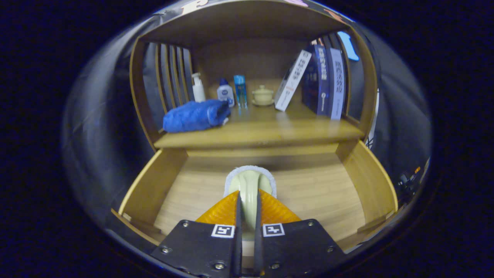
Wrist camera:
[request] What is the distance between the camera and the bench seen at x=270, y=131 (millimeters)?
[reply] Around 266 mm.
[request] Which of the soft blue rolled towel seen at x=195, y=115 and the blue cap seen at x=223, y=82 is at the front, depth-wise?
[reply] Pretty sure it's the soft blue rolled towel.
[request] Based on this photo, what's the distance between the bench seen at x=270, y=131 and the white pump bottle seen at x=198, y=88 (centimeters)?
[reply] Straight line: 34.8 cm.
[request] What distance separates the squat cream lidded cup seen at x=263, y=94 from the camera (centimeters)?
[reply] Maybe 40.6 cm.
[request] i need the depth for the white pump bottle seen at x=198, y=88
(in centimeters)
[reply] Approximately 40.8 cm.
